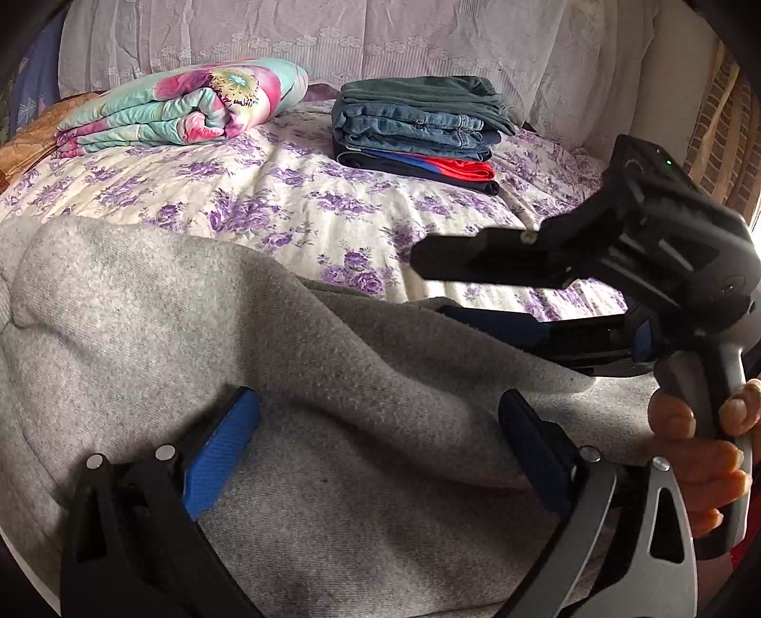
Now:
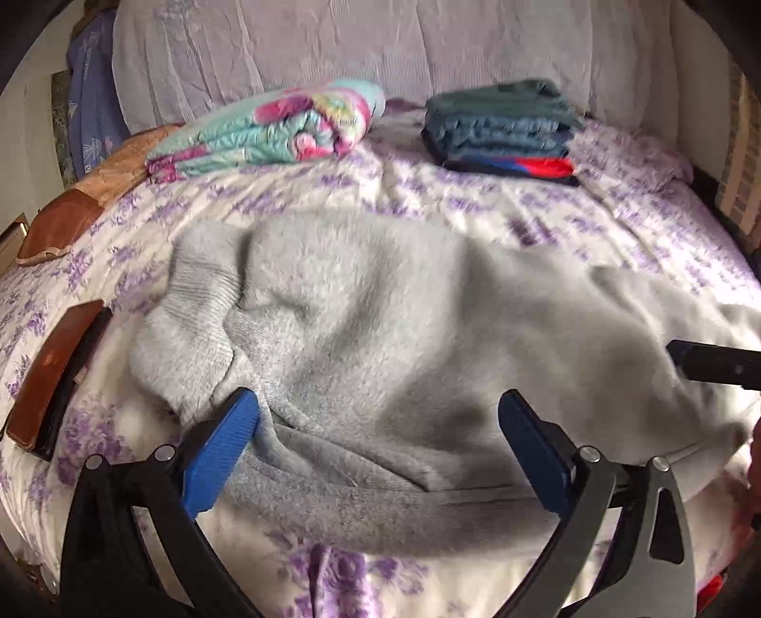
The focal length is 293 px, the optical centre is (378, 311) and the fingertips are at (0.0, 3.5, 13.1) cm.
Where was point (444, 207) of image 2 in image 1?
[313, 205]
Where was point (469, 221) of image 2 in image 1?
[338, 223]
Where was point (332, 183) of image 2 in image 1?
[197, 171]
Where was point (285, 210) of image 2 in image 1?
[134, 202]
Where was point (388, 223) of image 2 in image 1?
[149, 238]
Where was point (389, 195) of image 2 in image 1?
[256, 187]
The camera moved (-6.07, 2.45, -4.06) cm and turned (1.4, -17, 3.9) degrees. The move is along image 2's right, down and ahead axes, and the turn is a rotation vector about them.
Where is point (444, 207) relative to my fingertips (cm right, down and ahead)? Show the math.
In image 1: (313, 205)
Lens distortion: too large to triangulate
Depth by eye ≈ 29.6 cm
Right of the camera ≈ 7.1 cm
Down from the camera ≈ -11.2 cm
Offset = (right, down, depth) - fingertips = (7.1, -11.2, 29.6) - (0.0, 3.5, 13.1) = (7.1, -14.7, 16.5) cm
Between the fingers? no
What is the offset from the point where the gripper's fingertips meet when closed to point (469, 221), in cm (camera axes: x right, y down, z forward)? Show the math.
In image 1: (338, 223)
Lens distortion: too large to triangulate
Depth by eye ≈ 27.5 cm
Right of the camera ≈ 9.1 cm
Down from the camera ≈ -9.0 cm
Offset = (right, down, depth) - fingertips = (9.1, -9.0, 27.5) - (0.0, 3.5, 13.1) = (9.1, -12.5, 14.4) cm
Between the fingers? no
